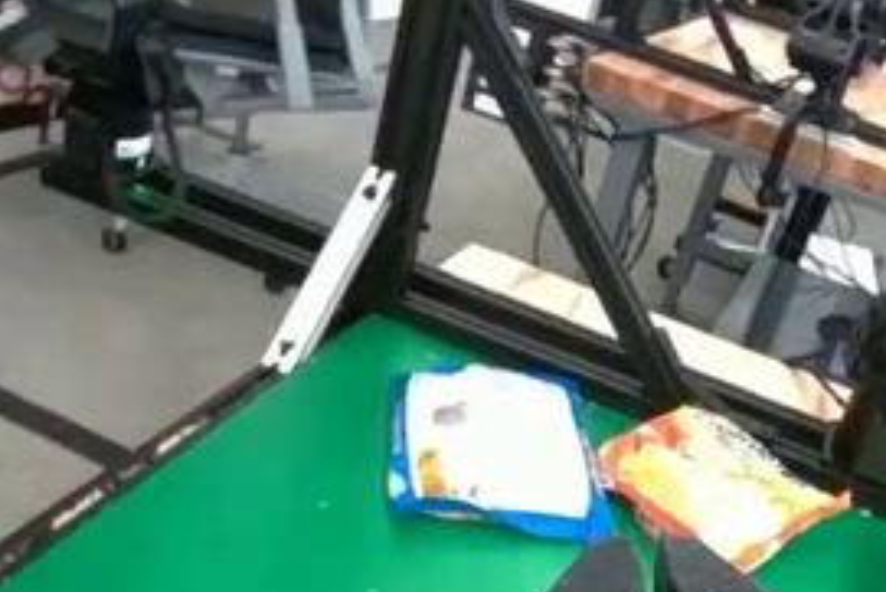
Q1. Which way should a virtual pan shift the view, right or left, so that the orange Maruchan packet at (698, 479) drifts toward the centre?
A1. Right

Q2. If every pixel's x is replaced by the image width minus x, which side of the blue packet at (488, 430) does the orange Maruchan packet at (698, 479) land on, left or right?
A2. Left

